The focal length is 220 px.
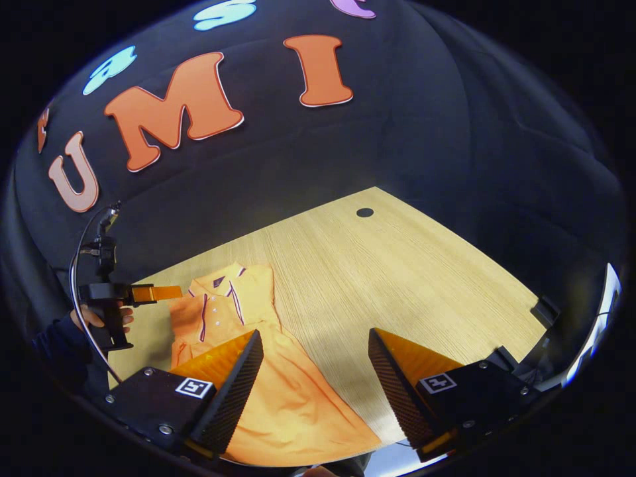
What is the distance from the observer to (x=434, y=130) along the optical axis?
1.654 feet

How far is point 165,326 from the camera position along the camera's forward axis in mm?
385

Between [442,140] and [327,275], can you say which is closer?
[327,275]

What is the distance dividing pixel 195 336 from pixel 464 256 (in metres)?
0.612

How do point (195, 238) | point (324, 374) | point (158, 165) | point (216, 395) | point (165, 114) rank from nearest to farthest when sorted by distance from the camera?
1. point (216, 395)
2. point (324, 374)
3. point (165, 114)
4. point (158, 165)
5. point (195, 238)

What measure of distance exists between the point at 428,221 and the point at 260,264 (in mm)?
464

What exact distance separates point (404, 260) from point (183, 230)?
2.099ft

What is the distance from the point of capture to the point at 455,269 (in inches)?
14.32

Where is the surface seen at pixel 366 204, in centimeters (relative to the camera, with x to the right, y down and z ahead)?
(15.4, -12.4, 66.2)

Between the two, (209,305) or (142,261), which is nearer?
(209,305)

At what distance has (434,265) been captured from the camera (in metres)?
0.391

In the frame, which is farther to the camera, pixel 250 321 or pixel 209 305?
pixel 209 305

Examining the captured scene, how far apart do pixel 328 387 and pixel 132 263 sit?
2.564ft

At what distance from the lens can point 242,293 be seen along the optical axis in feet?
1.454

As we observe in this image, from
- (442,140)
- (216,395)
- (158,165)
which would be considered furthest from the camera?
(442,140)

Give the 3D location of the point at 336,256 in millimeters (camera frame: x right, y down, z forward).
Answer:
(43, 47, 497)

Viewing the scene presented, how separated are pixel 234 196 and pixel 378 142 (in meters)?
0.500

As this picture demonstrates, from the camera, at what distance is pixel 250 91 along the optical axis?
38.7cm

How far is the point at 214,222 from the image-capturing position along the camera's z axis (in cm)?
61.1

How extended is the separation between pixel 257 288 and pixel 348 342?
24.2cm

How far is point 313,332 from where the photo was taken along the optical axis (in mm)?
339

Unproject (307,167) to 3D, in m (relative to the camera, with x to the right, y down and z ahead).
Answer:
(-0.029, -0.242, 0.604)

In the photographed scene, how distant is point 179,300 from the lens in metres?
0.458
